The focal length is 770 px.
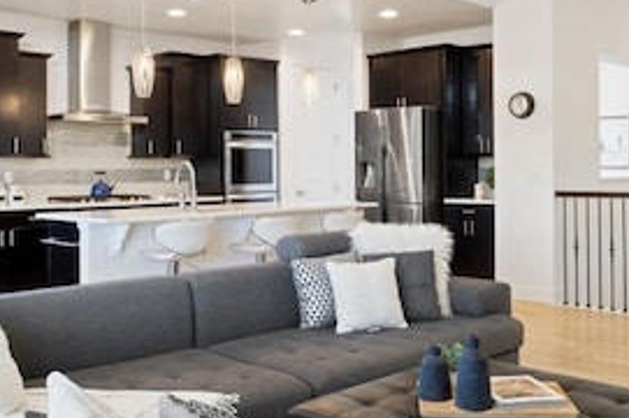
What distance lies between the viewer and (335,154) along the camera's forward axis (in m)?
8.80

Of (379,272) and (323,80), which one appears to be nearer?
(379,272)

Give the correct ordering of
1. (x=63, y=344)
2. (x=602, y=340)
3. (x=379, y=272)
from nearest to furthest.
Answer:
(x=63, y=344) < (x=379, y=272) < (x=602, y=340)

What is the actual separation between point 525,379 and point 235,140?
6.25 m

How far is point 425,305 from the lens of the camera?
12.7ft

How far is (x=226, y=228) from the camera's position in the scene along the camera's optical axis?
584 centimetres

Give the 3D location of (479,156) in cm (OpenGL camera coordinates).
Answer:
(175, 56, -809)

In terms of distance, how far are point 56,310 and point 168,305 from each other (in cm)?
50

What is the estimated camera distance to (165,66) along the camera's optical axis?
815 cm

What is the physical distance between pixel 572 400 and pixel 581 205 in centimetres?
401

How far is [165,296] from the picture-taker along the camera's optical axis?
338 centimetres

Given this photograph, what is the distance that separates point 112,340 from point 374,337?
1.16 meters

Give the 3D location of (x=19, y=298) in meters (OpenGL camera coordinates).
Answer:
(-1.13, -0.34, -3.01)

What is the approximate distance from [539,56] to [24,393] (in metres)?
5.08

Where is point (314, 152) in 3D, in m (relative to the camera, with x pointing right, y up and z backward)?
(0.01, 0.68, -8.96)

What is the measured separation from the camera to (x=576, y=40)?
6.51 m

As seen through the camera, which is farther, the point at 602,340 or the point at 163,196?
the point at 163,196

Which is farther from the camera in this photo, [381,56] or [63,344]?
[381,56]

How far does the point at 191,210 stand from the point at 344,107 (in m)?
3.26

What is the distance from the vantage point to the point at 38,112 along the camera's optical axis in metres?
7.25

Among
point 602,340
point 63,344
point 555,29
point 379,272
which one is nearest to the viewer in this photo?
point 63,344

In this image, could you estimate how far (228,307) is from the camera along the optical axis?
357 cm

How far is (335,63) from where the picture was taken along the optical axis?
859cm
